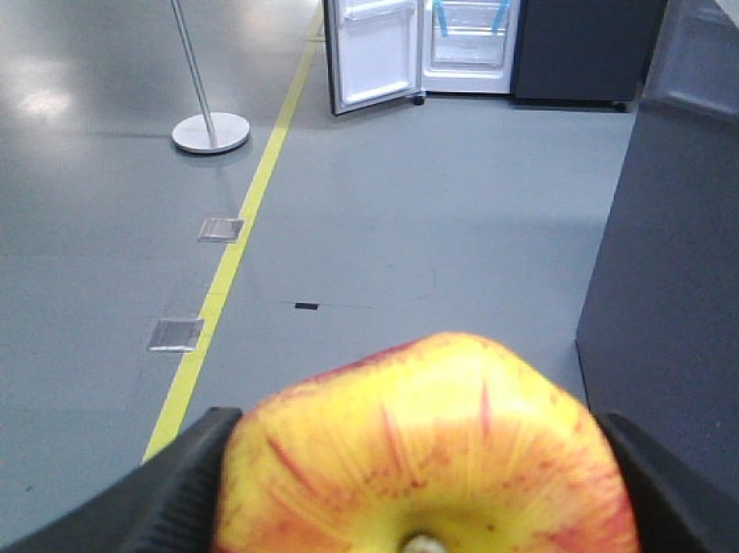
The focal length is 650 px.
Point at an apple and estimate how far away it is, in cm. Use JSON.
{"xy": [423, 487], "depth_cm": 8.8}
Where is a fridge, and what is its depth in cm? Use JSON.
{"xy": [393, 49], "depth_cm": 241.5}
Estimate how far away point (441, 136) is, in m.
2.44
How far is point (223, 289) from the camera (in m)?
1.81
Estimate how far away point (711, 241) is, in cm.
90.9
